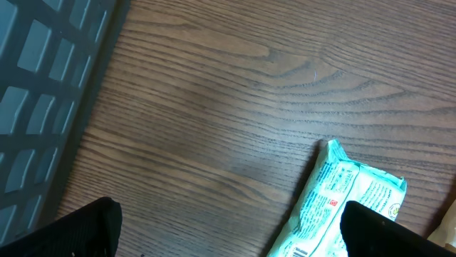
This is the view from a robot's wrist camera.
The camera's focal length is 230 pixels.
- How far are the pincers' tips from the teal packet?
- I estimate 0.126 m.
